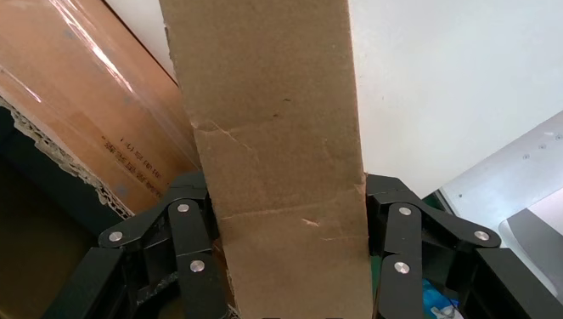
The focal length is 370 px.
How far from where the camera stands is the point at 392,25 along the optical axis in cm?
33.7

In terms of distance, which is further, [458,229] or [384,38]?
[384,38]

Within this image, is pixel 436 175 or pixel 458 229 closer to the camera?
pixel 458 229

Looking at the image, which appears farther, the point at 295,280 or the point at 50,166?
the point at 50,166

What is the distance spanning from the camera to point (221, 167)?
0.12 meters

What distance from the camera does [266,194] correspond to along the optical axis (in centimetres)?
12.4

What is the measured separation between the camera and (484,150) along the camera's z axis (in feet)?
1.36

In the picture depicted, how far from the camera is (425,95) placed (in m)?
0.38

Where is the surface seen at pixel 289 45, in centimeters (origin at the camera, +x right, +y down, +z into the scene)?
(0.2, -3.3, 10.7)

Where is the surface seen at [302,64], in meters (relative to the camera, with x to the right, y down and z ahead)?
(0.006, -0.028, 0.109)

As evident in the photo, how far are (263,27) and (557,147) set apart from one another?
2.689ft

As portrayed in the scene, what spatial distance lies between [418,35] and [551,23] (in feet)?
0.39

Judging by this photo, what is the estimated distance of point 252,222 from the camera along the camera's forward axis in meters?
0.13

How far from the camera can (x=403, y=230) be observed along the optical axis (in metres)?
0.11

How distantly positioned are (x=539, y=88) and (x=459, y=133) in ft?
0.27

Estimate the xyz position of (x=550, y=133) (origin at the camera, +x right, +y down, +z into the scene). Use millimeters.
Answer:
(496, -48, 717)

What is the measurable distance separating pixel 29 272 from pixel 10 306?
1.45 inches

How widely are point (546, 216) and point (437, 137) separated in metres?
0.58

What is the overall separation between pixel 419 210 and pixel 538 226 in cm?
85.8

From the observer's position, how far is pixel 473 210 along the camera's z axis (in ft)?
2.61

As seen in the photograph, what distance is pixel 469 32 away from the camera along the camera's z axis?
34.7 centimetres
